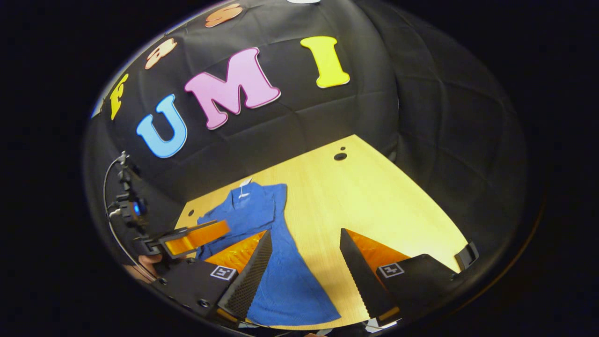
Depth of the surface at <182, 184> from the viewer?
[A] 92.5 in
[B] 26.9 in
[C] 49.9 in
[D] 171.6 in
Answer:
B
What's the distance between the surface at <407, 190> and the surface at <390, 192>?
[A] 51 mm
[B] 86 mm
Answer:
A
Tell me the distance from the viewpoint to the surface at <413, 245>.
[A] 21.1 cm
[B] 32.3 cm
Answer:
A
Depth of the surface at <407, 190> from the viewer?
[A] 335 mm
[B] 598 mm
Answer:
A
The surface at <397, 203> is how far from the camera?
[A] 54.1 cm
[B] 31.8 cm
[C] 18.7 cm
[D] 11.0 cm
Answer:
B
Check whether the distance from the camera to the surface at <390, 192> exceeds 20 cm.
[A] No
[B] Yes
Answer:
B
